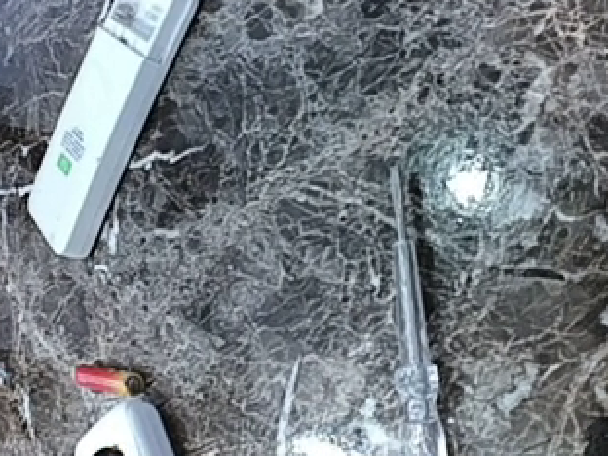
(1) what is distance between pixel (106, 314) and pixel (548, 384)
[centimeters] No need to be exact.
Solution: around 20 centimeters
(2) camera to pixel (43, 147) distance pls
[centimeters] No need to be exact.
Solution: around 36 centimeters
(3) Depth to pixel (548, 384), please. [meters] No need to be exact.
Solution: around 0.16 meters
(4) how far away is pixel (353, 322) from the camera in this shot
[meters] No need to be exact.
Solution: around 0.20 meters
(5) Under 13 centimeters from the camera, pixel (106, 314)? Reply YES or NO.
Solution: NO
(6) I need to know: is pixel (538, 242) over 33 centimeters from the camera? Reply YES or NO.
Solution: NO
